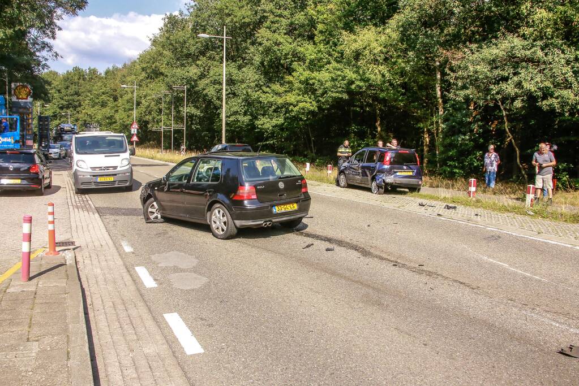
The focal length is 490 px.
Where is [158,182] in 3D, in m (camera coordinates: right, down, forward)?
(-2.86, -0.23, 10.59)

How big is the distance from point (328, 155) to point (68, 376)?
34.9 m

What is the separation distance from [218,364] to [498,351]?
8.04 feet

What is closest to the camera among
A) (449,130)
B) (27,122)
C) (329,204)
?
(329,204)

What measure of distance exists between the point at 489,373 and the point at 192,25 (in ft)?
169

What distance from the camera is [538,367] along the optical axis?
4.01m

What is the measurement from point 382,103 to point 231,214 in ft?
72.9

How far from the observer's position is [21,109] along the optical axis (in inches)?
1130

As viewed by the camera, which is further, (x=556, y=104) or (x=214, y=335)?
(x=556, y=104)

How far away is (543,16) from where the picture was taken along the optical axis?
52.9ft

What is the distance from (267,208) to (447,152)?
53.0ft

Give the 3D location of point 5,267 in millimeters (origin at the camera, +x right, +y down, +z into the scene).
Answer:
(-3992, 1052, 6844)

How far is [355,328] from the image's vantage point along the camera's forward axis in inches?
188

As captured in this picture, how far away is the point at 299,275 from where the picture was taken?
6641mm

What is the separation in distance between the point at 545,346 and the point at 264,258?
420 cm

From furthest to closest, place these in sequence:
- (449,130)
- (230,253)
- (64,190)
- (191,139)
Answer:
(191,139)
(449,130)
(64,190)
(230,253)

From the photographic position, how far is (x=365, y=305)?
17.9ft

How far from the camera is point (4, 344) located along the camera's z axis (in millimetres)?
4039

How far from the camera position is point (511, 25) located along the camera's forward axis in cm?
1977

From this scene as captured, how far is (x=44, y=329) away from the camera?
14.3ft

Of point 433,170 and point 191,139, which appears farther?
point 191,139

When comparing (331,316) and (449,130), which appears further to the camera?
(449,130)

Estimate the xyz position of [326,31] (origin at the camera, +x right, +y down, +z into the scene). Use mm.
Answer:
(2416, -10469, 31438)
